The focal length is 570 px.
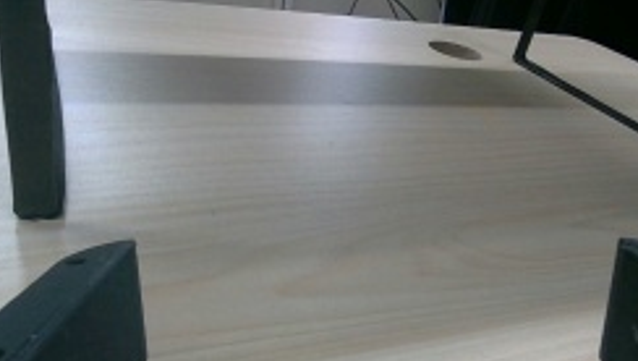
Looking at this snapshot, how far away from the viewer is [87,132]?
0.964 feet

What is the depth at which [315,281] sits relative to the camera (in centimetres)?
21.9

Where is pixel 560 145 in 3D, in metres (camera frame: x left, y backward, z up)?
(-0.175, -0.412, 0.025)

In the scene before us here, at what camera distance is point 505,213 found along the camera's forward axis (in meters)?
0.300

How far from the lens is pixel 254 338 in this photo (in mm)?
186

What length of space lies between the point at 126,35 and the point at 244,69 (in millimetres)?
98

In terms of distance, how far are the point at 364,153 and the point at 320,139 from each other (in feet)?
0.090

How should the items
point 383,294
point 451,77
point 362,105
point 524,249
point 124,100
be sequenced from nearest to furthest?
point 383,294, point 524,249, point 124,100, point 362,105, point 451,77

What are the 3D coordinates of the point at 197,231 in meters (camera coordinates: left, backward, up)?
(0.050, -0.234, -0.021)

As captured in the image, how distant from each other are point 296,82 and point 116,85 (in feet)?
0.419

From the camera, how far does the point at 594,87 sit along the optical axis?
58.1 cm

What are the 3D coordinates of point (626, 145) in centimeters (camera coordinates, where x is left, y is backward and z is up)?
(-23.9, -44.0, 2.7)

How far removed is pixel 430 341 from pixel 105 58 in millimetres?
302

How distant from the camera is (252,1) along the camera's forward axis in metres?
1.613

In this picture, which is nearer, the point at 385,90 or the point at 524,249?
the point at 524,249

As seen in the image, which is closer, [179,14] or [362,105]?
[362,105]

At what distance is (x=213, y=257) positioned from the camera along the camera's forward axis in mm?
221

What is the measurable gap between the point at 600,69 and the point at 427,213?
482 mm

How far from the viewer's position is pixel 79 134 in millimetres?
290

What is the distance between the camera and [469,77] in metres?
0.523

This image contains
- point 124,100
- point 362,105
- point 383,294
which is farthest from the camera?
point 362,105

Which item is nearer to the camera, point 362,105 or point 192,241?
point 192,241

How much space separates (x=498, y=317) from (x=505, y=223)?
8.2 centimetres
